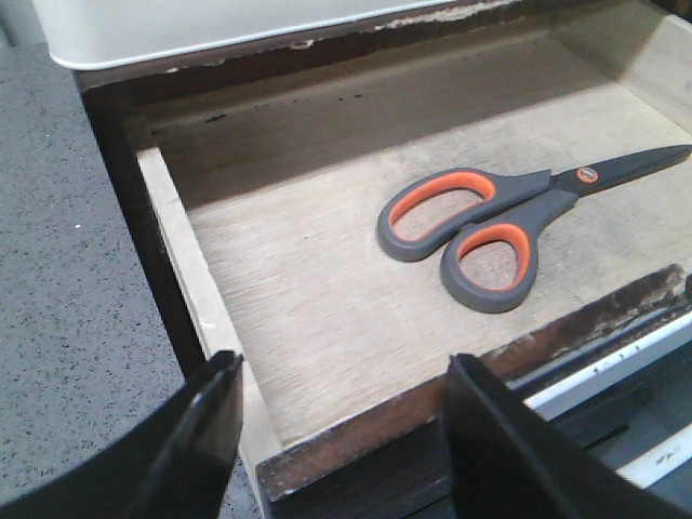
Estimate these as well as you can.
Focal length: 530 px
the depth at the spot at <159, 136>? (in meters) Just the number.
0.290
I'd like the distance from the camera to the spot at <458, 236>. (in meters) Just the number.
0.256
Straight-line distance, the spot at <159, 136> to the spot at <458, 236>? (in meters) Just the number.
0.168
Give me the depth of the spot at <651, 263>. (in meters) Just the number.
0.261
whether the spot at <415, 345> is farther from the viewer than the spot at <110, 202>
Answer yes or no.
no
